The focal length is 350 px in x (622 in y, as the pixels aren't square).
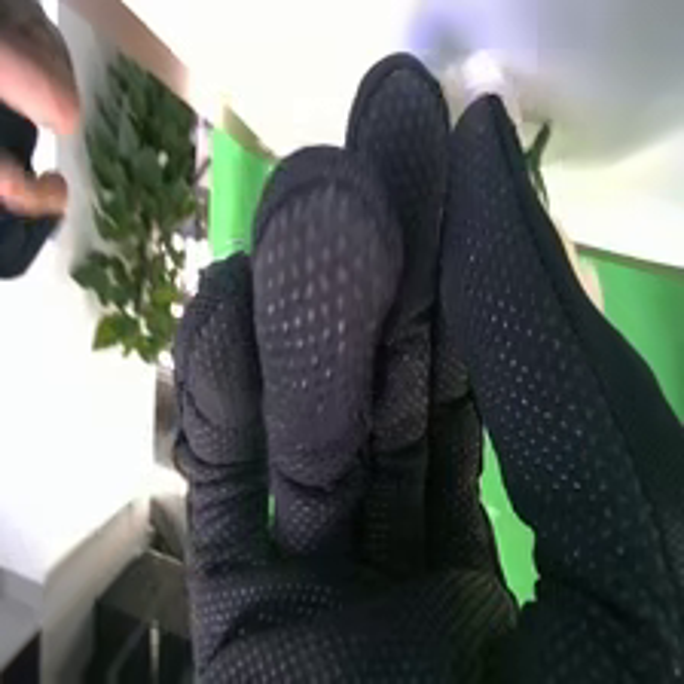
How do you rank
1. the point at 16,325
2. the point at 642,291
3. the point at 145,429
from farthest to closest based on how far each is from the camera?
the point at 145,429 → the point at 16,325 → the point at 642,291

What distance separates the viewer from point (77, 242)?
2424 millimetres

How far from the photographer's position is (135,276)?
2.636m

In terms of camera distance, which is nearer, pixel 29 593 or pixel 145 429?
pixel 29 593

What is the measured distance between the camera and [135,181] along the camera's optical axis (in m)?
2.364

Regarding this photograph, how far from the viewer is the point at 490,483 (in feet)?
3.275

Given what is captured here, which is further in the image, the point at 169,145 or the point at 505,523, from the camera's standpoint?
the point at 169,145

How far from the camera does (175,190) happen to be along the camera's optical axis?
2.492 metres

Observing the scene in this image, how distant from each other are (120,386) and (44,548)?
0.874 m

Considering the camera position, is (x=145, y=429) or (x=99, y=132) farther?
(x=145, y=429)

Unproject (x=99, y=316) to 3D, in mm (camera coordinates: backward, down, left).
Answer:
(-2699, -106, 1941)

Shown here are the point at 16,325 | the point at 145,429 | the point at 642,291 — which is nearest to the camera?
the point at 642,291

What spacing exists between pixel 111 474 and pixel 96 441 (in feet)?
0.979

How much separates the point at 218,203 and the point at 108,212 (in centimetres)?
172.2

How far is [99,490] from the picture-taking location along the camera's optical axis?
2.875 meters

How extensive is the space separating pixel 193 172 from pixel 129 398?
1444mm

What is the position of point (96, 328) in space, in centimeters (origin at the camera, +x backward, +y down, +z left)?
(-264.2, -5.0, 192.5)

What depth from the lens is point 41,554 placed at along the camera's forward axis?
95.48 inches

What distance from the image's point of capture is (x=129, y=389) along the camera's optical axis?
10.449 ft

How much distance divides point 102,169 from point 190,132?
0.595 m

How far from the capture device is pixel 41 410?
7.715ft

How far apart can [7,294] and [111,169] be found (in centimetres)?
75.8

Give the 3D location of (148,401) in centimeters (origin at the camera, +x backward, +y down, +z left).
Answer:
(-348.5, 35.3, 200.4)
